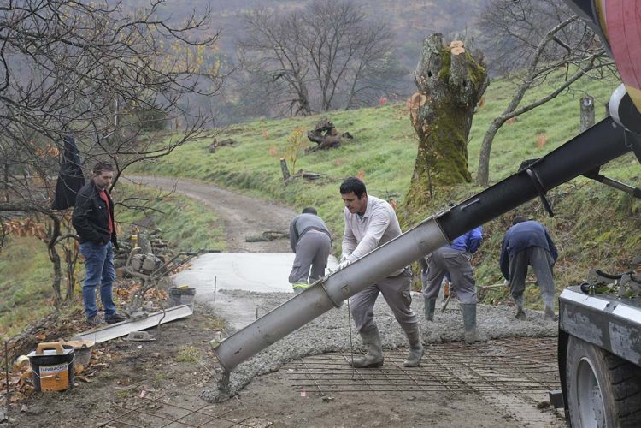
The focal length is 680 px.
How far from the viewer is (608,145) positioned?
158 inches

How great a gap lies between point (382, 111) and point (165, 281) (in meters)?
26.4

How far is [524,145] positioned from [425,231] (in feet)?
50.3

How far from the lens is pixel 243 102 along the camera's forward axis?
56.8 m

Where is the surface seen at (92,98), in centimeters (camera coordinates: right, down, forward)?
(-243, -123, 726)

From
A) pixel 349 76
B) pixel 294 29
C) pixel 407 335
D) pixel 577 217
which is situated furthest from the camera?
pixel 349 76

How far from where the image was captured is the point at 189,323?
8547mm

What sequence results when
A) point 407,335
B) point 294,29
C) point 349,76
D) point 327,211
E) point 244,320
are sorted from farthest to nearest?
1. point 349,76
2. point 294,29
3. point 327,211
4. point 244,320
5. point 407,335

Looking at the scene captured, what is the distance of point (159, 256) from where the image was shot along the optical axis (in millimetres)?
14867

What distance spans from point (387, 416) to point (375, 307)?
4.84m

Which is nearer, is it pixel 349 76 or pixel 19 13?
pixel 19 13

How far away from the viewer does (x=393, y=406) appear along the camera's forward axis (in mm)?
5570

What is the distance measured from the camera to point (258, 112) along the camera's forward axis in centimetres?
5338

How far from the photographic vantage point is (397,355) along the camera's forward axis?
7.40 metres

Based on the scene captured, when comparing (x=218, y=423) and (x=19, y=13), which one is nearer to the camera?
(x=218, y=423)

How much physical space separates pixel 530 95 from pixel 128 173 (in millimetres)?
20551

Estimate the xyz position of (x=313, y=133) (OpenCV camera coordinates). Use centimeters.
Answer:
(-33, -363, 3061)

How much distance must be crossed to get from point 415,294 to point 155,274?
4.88 meters

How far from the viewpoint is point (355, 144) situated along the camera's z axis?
2986 centimetres

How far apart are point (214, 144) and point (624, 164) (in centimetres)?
2663

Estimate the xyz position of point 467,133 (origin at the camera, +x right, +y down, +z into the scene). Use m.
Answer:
(3.16, -1.73, 14.59)

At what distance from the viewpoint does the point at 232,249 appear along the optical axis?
56.8ft
